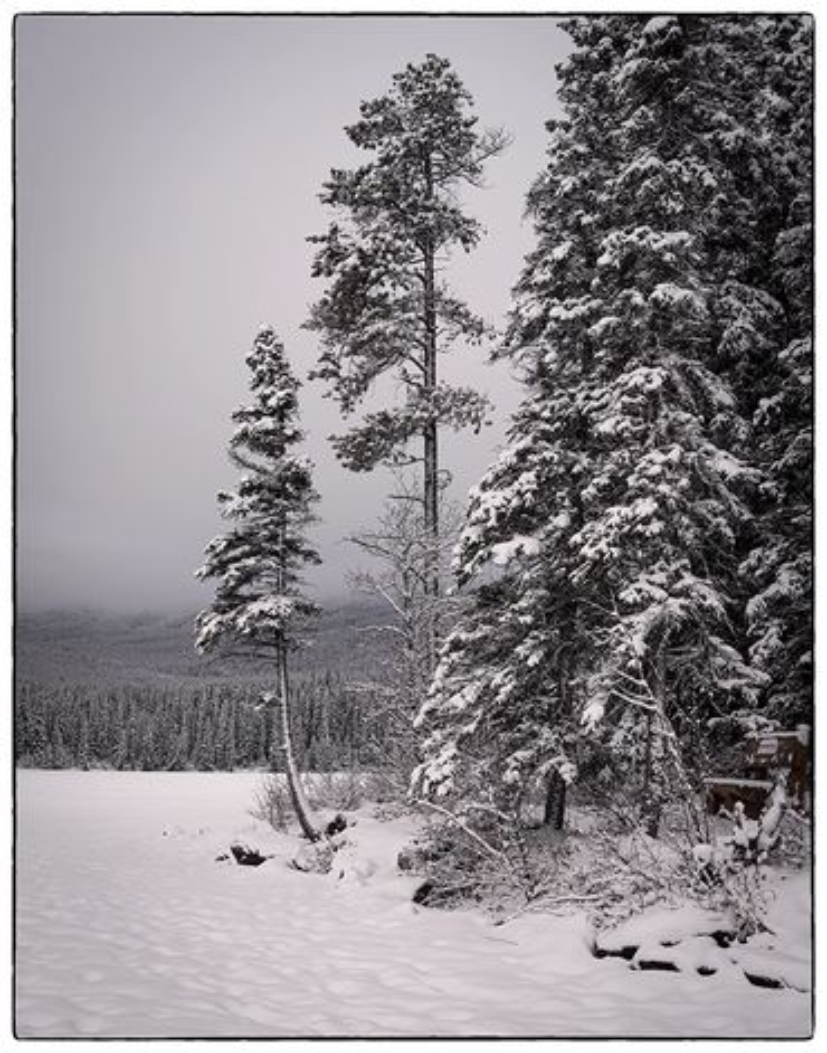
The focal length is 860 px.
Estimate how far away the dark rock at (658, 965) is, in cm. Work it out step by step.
Edges: (636, 965), (679, 968)
True span: about 30.8 cm
Span in pixels = sqrt((679 - 636)^2 + (968 - 965)^2) = 43 px
Depth = focal length * true span / span in pixels = 860 * 30.8 / 43 = 616.0 cm
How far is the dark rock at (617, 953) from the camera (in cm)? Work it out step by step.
Edges: (592, 951), (636, 953)
True span: about 32.8 cm
Span in pixels = sqrt((636 - 592)^2 + (953 - 951)^2) = 44 px
Depth = focal length * true span / span in pixels = 860 * 32.8 / 44 = 641.1 cm
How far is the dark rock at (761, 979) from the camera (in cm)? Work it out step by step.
Edges: (744, 977), (784, 985)
True span: about 27.7 cm
Span in pixels = sqrt((784 - 744)^2 + (985 - 977)^2) = 41 px
Depth = focal length * true span / span in pixels = 860 * 27.7 / 41 = 581.0 cm
